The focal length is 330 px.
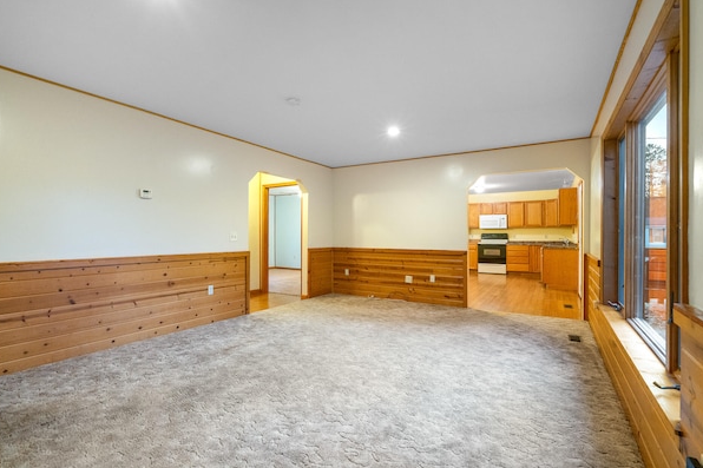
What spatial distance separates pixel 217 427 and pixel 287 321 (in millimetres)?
2347

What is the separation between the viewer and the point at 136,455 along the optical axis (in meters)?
1.61

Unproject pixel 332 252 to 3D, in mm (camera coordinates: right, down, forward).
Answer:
(-394, 366, 6354)

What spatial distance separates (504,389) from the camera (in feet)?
7.87

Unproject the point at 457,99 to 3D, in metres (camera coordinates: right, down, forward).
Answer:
(1.02, -1.31, 3.19)

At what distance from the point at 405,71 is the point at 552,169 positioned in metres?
3.23

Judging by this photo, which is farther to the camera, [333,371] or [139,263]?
[139,263]

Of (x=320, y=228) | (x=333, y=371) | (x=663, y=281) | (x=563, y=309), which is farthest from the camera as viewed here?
(x=320, y=228)

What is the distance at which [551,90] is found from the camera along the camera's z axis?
3.00 m

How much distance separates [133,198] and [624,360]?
4307mm

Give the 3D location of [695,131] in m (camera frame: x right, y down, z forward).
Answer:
(1.18, -0.35, 1.16)

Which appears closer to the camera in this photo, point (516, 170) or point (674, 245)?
point (674, 245)

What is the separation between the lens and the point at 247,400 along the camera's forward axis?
7.15 feet

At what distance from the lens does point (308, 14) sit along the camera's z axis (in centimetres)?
192

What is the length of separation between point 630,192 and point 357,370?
264cm

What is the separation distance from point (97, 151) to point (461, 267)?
4879 mm

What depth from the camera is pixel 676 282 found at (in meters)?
1.50

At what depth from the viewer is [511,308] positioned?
16.7 feet

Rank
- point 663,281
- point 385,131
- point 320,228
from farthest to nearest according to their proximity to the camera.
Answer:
1. point 320,228
2. point 385,131
3. point 663,281

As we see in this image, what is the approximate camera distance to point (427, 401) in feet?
7.25

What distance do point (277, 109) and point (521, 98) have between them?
241cm

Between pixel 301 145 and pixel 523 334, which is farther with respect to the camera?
pixel 301 145

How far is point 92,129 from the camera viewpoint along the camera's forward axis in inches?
118
